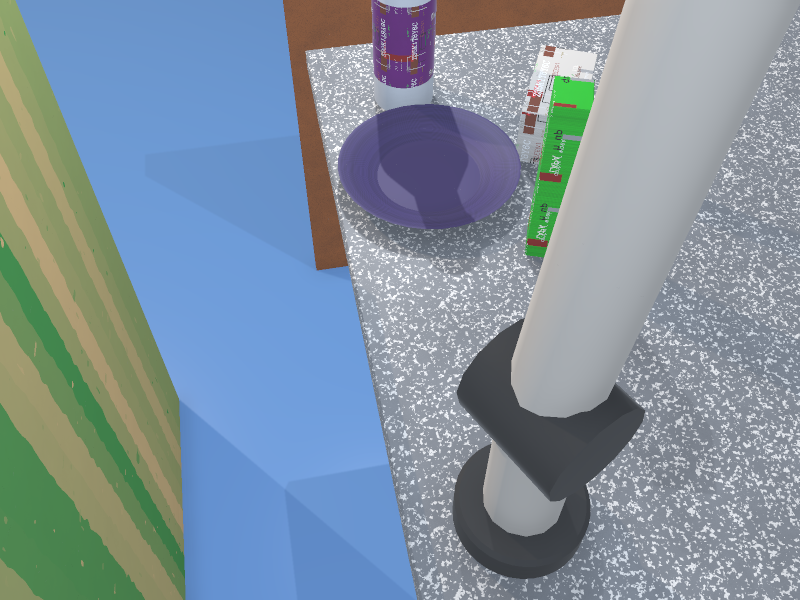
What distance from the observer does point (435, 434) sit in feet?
2.44

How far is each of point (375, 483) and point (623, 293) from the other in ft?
4.12

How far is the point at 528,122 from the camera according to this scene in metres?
0.92

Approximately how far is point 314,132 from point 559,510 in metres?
1.15

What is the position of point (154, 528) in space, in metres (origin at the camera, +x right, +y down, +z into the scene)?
(-0.396, 0.369, 1.304)

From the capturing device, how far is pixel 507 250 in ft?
2.90

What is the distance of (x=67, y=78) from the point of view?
2412 millimetres

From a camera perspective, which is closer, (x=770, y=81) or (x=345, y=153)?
(x=345, y=153)

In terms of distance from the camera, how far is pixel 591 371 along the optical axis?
470mm

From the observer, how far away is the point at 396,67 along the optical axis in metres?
0.97

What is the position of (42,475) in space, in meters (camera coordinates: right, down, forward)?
(-0.367, 0.180, 0.830)

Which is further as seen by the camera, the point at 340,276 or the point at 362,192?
the point at 340,276

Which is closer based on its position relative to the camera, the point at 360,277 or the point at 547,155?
the point at 547,155

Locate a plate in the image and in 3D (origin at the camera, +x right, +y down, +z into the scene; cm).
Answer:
(429, 166), at (3.5, -15.9, 96.1)

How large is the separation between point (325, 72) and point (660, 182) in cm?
78.8

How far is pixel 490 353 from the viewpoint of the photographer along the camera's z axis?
53.6 centimetres

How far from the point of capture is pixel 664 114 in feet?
1.12

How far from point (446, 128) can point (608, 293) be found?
0.61 meters
